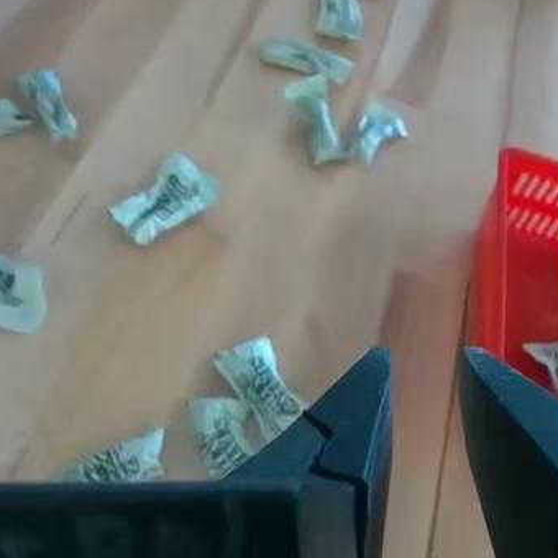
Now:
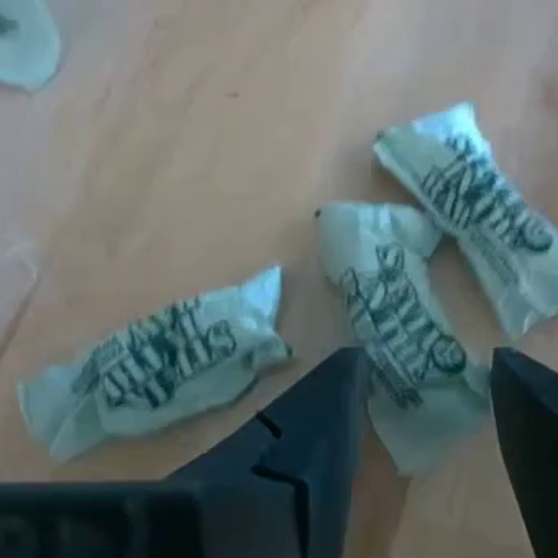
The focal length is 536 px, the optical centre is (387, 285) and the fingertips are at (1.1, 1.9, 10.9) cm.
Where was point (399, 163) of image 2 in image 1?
[226, 370]
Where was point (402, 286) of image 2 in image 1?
[228, 438]
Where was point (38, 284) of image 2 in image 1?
[31, 440]
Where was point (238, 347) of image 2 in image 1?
[140, 469]
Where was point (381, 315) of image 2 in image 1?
[217, 454]
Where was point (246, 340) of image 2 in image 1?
[144, 466]
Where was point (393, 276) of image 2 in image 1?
[223, 434]
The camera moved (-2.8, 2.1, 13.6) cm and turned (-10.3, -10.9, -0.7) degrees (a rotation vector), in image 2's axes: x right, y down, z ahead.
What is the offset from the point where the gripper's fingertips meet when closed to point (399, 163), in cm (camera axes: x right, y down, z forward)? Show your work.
In image 1: (226, 370)
Lens distortion: small
Without the rotation = (226, 370) rotated by (10.3, 10.9, 0.7) degrees = (333, 270)
Parallax in y = 270 − 163 = 107 px
Pixels from centre = 270 − 285 = -15 px
Depth = (focal length × move down − pixels from centre × move ahead) ÷ parallax = (536 × 2.1 − (-15) × 13.6) ÷ 107 = (1125.6 − (-204)) ÷ 107 = 1329.6 ÷ 107 = 12.4 cm
Right of the camera = (x − centre x) × depth ÷ focal length = (399 − 387) × 12.4 ÷ 536 = 0.3 cm
Down from the camera = (y − centre y) × depth ÷ focal length = (163 − 285) × 12.4 ÷ 536 = -2.8 cm
Offset = (right, down, depth) − fingertips = (0.3, -2.8, 12.4) − (1.1, 1.9, 10.9) = (-0.8, -4.7, 1.5) cm
Would closing now pinch that exact spot? no
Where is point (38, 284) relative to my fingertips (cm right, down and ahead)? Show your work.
In image 1: (31, 440)
Lens distortion: small
Without the rotation = (31, 440) rotated by (10.3, 10.9, 0.7) degrees = (170, 327)
Parallax in x = 170 − 38 = 132 px
Pixels from centre = 170 − 387 = -217 px
Depth = (focal length × move right − pixels from centre × move ahead) ÷ parallax = (536 × (-2.8) − (-217) × 13.6) ÷ 132 = (-1500.8 − (-2951.2)) ÷ 132 = 1450.4 ÷ 132 = 11.0 cm
Right of the camera = (x − centre x) × depth ÷ focal length = (38 − 387) × 11.0 ÷ 536 = -7.2 cm
Down from the camera = (y − centre y) × depth ÷ focal length = (284 − 285) × 11.0 ÷ 536 = 0.0 cm
Offset = (right, down, depth) − fingertips = (-7.2, 0.0, 11.0) − (1.1, 1.9, 10.9) = (-8.3, -1.9, 0.1) cm
Would closing now pinch that exact spot? no
